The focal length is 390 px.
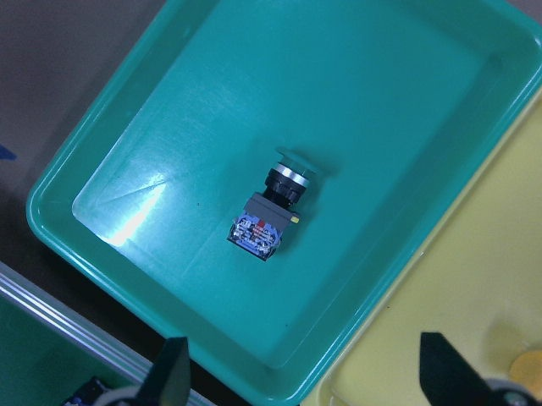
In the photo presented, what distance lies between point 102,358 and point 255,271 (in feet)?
0.392

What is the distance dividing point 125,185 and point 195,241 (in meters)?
0.070

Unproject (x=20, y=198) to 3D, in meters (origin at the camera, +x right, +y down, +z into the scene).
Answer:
(-0.205, -0.002, 0.313)

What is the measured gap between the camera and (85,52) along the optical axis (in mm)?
312

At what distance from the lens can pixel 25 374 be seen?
251mm

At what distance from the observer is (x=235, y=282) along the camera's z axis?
30.6 cm

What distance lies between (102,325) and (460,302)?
281 millimetres

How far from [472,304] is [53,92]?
1.212ft

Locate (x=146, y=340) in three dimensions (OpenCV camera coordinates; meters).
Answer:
(-0.103, 0.111, 0.309)

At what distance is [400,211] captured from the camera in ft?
0.963

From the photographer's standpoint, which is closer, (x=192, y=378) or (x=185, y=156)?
(x=192, y=378)

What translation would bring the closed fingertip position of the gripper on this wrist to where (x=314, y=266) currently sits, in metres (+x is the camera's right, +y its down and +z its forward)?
(0.019, -0.009, 0.144)

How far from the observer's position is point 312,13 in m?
0.304

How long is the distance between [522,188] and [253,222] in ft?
0.681

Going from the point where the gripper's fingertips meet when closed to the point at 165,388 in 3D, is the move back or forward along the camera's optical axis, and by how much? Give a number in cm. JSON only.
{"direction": "back", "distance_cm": 5.2}

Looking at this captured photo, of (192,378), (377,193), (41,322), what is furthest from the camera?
(377,193)

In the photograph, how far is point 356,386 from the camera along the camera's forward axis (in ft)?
1.002

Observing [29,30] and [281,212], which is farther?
[29,30]

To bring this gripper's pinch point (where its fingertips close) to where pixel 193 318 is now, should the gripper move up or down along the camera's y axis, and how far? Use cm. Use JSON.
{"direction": "down", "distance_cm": 3.1}

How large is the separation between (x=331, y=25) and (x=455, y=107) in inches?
4.49

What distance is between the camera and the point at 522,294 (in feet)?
0.985

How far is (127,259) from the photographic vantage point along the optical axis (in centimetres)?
30.8

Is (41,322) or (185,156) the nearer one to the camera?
(41,322)

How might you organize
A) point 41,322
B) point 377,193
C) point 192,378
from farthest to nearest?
point 377,193 > point 41,322 > point 192,378

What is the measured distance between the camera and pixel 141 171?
1.010ft

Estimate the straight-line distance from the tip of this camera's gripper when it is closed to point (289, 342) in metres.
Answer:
0.151

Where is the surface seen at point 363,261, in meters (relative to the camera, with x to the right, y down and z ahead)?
(0.066, 0.047, 0.295)
